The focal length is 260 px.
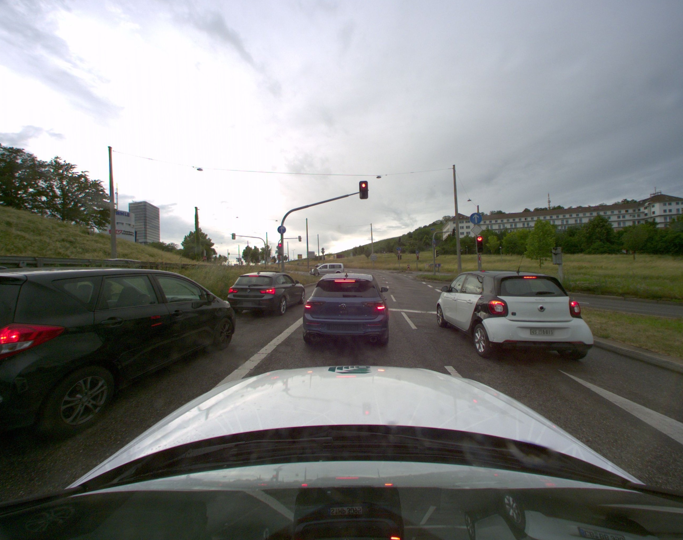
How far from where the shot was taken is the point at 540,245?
1436 inches

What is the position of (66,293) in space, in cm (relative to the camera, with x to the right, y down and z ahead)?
(-260, 21, 247)

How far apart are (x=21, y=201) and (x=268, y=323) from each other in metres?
48.4

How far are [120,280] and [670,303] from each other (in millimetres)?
20910

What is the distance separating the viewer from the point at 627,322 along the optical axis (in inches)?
275

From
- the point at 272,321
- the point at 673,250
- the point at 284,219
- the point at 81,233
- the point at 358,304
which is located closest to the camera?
the point at 358,304

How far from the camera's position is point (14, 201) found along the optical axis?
1331 inches

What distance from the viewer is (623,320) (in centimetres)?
719

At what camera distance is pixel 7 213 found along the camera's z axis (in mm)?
26626

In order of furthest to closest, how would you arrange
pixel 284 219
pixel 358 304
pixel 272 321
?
1. pixel 284 219
2. pixel 272 321
3. pixel 358 304

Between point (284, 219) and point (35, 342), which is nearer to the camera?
point (35, 342)

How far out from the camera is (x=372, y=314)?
4811 mm

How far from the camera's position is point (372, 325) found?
15.5 feet

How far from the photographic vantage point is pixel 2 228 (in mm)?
20601

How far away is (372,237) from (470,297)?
63.6m

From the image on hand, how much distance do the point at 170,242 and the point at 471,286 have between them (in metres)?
78.9

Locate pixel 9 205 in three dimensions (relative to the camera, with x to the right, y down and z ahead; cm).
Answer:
(-4211, -811, 3325)

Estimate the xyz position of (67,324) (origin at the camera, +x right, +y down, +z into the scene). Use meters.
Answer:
(-2.61, 0.51, 2.50)

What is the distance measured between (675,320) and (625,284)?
10806 mm

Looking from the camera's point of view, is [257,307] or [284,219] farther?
[284,219]

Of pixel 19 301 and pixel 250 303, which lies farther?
pixel 250 303

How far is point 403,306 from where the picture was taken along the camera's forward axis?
34.9 feet

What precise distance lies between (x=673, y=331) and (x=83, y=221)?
5413 centimetres
